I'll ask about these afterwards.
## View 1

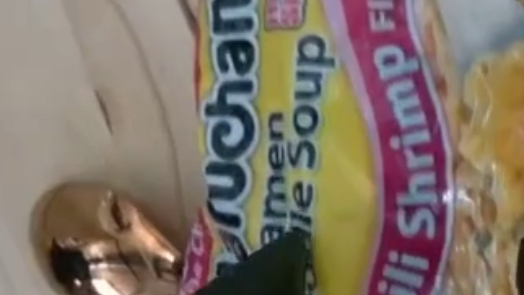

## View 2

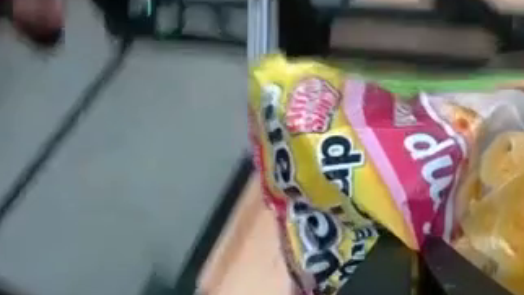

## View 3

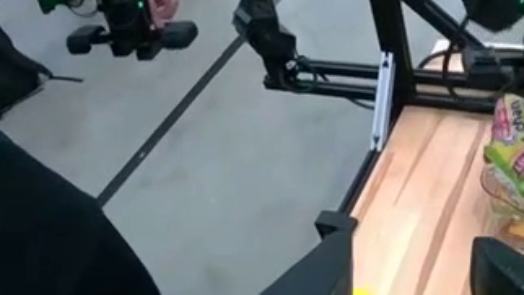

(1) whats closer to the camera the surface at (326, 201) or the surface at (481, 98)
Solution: the surface at (481, 98)
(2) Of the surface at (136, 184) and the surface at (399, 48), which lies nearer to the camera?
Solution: the surface at (399, 48)
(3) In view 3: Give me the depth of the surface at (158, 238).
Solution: 1950 mm
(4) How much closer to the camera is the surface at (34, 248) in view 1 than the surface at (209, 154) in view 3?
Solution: 2001 mm
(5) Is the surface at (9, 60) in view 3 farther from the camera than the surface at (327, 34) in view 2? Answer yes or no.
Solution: yes
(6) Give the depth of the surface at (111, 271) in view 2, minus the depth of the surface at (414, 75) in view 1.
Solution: 1380 mm
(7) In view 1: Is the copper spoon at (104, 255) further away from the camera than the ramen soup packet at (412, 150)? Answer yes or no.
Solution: yes
